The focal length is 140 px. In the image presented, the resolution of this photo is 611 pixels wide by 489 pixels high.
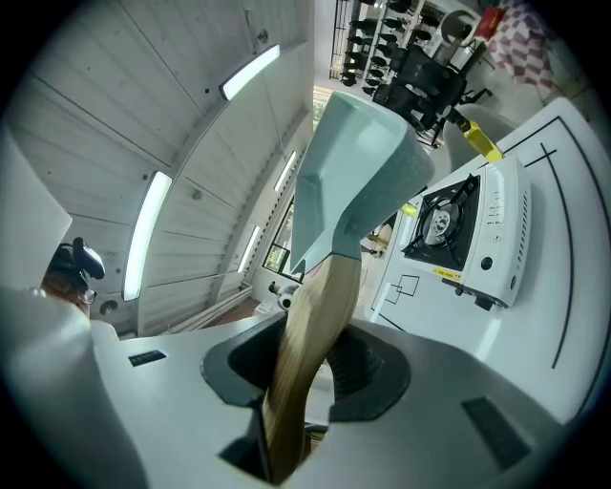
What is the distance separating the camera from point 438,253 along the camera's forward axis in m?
0.27

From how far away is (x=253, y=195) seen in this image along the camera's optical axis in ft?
10.09

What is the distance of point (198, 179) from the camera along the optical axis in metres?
1.59

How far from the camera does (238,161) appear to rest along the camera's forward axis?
86.44 inches

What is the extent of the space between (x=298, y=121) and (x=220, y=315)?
541.1 centimetres

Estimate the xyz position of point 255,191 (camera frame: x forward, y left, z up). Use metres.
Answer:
(3.081, 1.169, 1.209)

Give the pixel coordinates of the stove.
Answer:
[468,233]

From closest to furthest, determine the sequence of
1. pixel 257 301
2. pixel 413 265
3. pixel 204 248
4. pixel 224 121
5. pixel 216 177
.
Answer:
pixel 413 265 < pixel 224 121 < pixel 216 177 < pixel 204 248 < pixel 257 301

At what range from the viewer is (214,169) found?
5.846 ft

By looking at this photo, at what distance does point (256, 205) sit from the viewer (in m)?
3.14

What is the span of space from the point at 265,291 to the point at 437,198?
5.18m

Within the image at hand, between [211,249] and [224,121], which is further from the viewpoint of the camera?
[211,249]

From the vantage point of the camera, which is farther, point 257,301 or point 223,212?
point 257,301

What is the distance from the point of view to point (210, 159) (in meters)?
1.61

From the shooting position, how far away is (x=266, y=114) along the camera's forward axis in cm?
213.3

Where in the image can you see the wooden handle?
(310,354)

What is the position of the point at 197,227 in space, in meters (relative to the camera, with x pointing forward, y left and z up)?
(1.941, 1.724, 0.259)

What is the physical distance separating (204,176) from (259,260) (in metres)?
3.43

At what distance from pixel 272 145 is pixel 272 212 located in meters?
2.27
